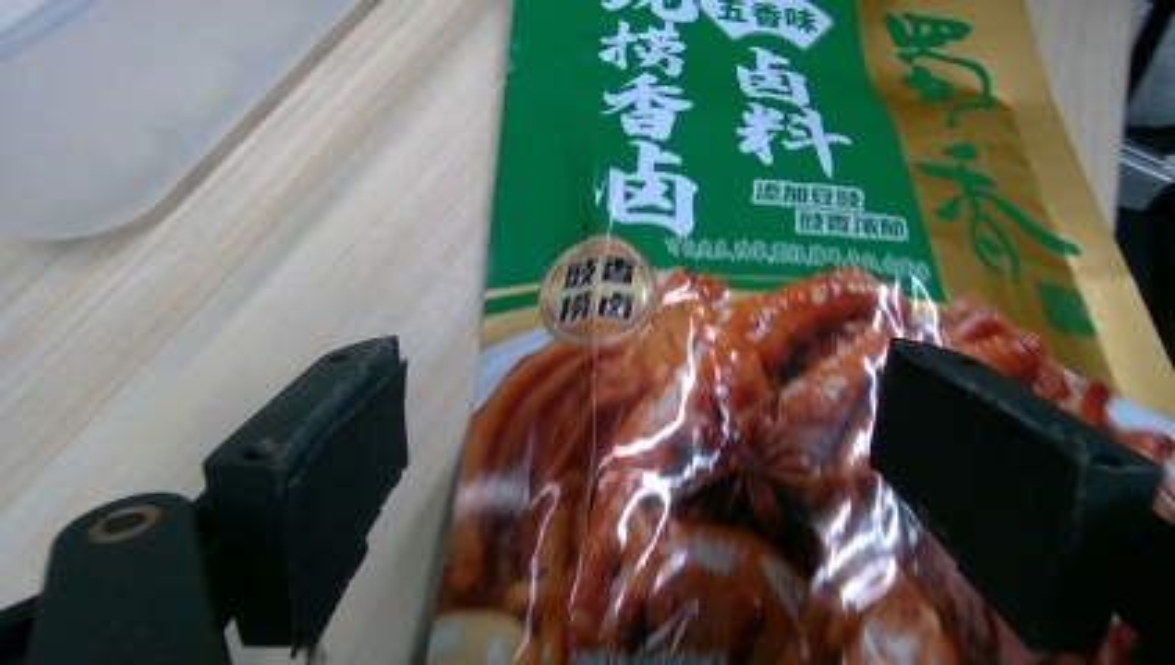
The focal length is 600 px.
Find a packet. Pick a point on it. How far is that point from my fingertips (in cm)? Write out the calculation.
Where the fingertips would meet: at (638, 372), depth ≈ 11.4 cm
Packet: at (793, 189), depth ≈ 14.2 cm
Forward = object depth - fingertip depth = 14.2 - 11.4 = 2.8 cm
Right of the fingertips ≈ 3.9 cm
Down from the fingertips ≈ -4.1 cm
Distance = sqrt(forward^2 + right^2 + down^2) = sqrt(2.8^2 + 3.9^2 + (-4.1)^2) = 6.3 cm
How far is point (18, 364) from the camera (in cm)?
11.9
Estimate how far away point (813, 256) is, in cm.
13.3
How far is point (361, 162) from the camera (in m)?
0.148
